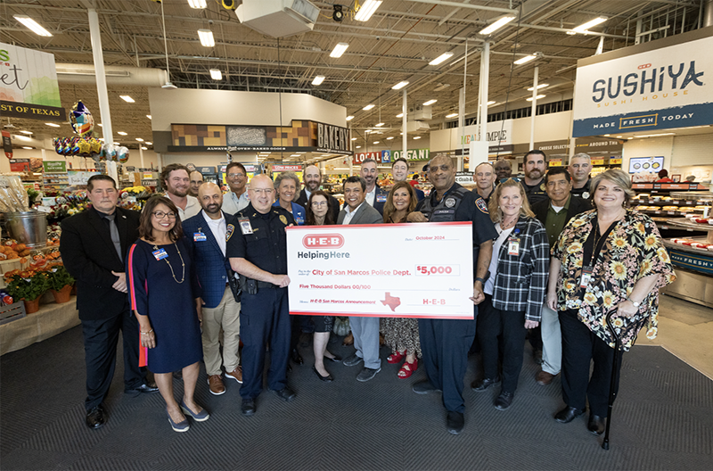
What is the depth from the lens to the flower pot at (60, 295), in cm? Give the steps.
Opposite edges: (52, 294), (72, 287)
Physical size across the view ≈ 26.1 cm
Size in pixels = √((72 − 52)² + (294 − 287)²) = 21 px
Focal length ≈ 330 px
Distance = focal length × physical size / size in pixels = 330 × 26.1 / 21 = 410.1 cm
